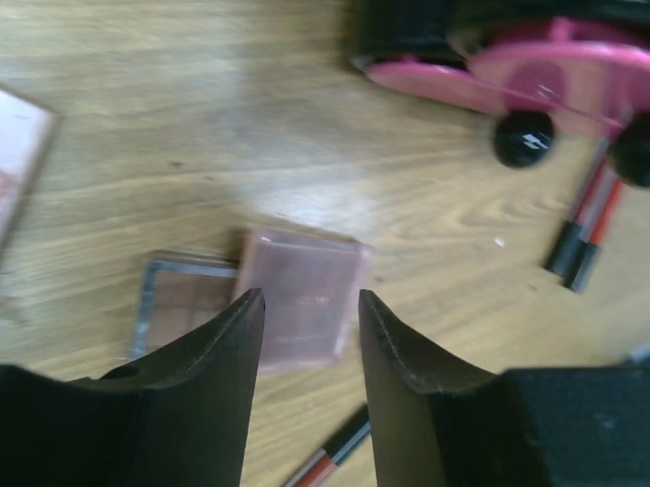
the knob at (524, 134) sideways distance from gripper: Right: 9.9 centimetres.
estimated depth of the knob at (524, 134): 18.6 centimetres.
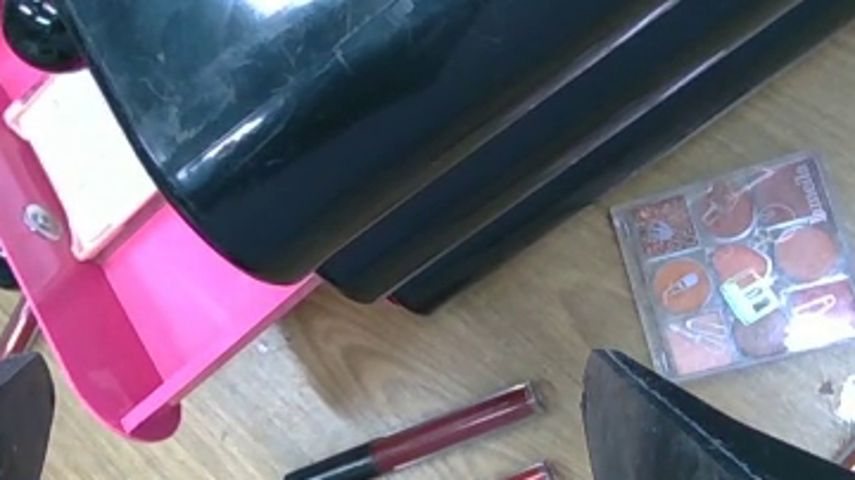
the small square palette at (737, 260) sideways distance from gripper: Right: 14.0 centimetres.
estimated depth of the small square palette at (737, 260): 32.0 centimetres.
